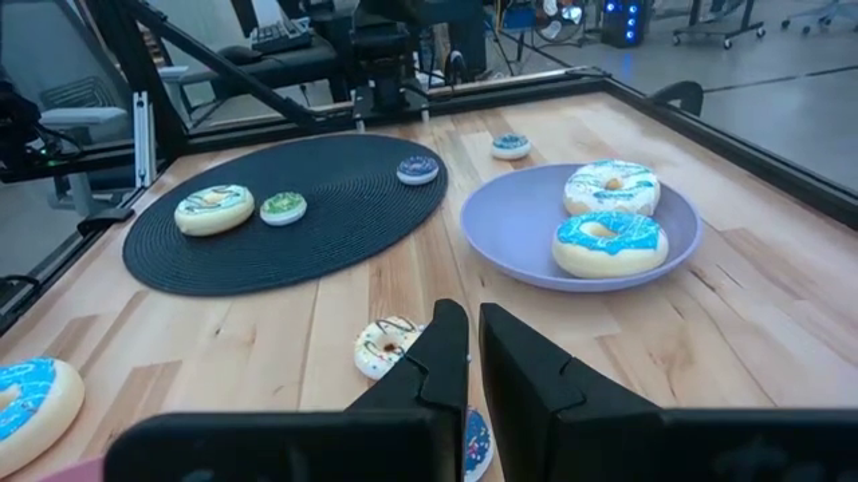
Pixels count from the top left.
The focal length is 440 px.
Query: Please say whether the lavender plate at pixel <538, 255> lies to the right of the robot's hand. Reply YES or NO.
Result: YES
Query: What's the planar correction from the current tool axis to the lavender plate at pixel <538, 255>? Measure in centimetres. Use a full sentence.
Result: Move the gripper 8.0 cm to the right and 8.0 cm down.
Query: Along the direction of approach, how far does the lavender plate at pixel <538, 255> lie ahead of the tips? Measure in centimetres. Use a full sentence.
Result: Ignoring sideways offset, the lavender plate at pixel <538, 255> is ahead of the fingertips along the approach axis by 24.5 cm.
